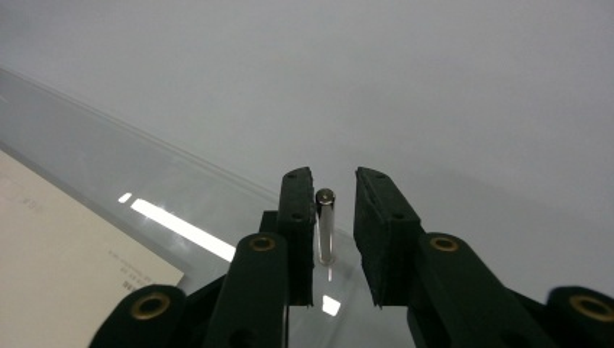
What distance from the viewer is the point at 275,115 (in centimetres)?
18.6

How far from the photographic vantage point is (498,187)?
157 mm

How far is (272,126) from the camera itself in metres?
0.18

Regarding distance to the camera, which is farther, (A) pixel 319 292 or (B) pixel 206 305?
(A) pixel 319 292

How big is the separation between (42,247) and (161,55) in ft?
0.45

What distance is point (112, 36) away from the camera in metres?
0.23

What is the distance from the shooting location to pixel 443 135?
0.17 m

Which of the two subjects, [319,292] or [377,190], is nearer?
[377,190]

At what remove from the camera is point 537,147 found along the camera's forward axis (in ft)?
0.54

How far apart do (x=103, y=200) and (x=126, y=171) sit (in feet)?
0.06

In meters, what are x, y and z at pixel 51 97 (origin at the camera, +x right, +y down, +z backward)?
(-0.171, -0.051, -0.209)

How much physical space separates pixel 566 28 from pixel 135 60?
0.28 meters

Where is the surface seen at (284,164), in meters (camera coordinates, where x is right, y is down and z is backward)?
(-0.012, -0.005, -0.172)

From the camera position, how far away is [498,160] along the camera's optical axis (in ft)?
0.53

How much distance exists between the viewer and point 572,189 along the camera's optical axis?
0.15 m

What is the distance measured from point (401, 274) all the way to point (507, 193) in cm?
10.9

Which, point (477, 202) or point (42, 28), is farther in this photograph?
point (42, 28)
